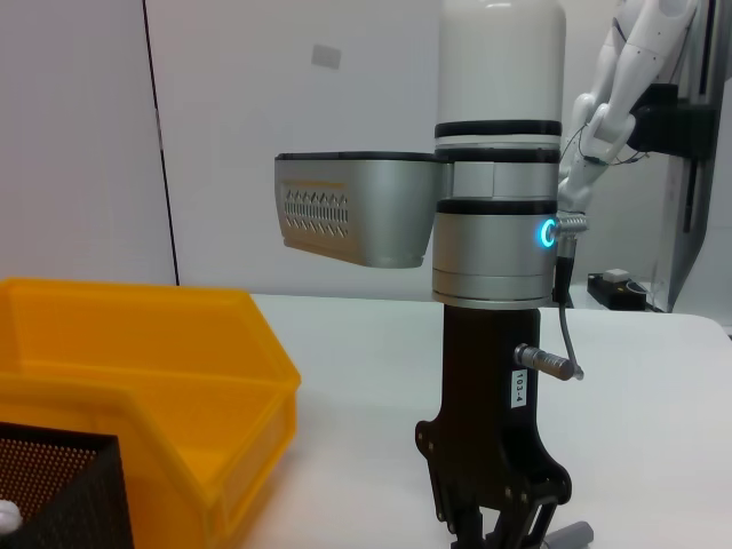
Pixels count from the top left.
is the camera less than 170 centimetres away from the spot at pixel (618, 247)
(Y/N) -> N
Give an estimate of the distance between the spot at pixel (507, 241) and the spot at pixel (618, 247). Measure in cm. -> 223 centimetres
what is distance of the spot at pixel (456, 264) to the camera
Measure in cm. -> 30 centimetres
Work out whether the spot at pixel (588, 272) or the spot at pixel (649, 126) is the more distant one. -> The spot at pixel (588, 272)
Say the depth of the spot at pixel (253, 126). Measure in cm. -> 77 centimetres
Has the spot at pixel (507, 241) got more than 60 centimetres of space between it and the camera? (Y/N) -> N
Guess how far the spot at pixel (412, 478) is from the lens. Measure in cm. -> 46 centimetres
